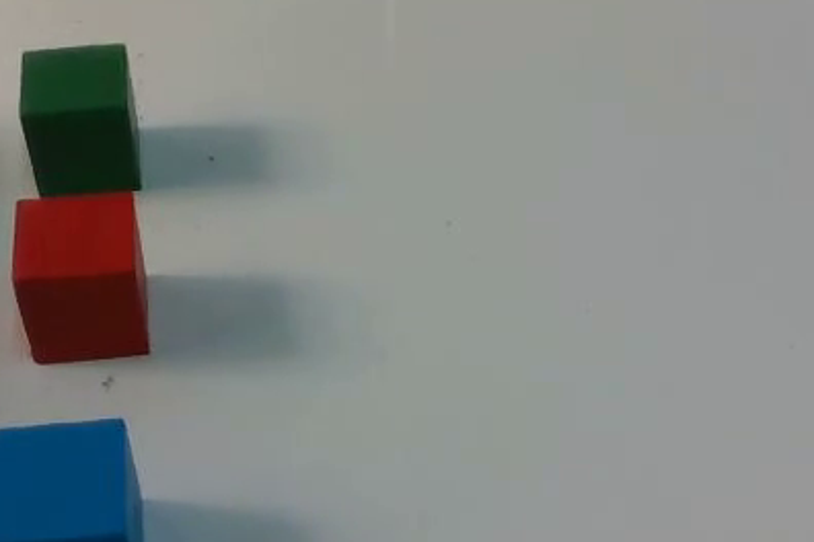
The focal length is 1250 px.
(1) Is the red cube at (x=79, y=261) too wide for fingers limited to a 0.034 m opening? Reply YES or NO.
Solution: YES
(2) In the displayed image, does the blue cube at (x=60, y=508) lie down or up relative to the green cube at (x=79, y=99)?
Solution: down
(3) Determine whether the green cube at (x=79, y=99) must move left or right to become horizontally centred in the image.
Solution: right
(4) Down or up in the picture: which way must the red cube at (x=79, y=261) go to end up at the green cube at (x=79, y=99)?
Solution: up
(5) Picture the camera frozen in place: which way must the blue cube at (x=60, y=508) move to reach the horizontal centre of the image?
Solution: right
